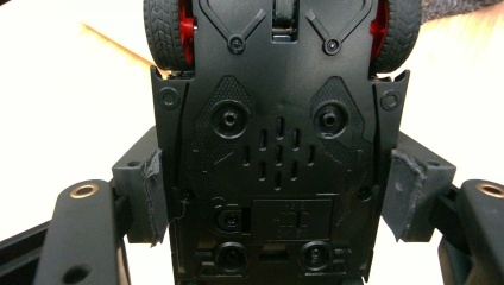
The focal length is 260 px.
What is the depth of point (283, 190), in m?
0.08
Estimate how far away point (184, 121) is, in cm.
7.8
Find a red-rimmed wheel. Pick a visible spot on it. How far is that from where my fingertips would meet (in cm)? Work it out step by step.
Where the fingertips would meet: pixel (275, 147), depth ≈ 11.2 cm
Red-rimmed wheel: pixel (169, 19), depth ≈ 7.0 cm
Ahead = object depth - fingertip depth = 7.0 - 11.2 = -4.2 cm
Right of the fingertips ≈ -3.2 cm
Down from the fingertips ≈ -3.6 cm
Total distance = √(ahead² + right² + down²) = √((-4.2)² + (-3.2)² + (-3.6)²) = 6.4 cm
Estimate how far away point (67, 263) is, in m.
0.05
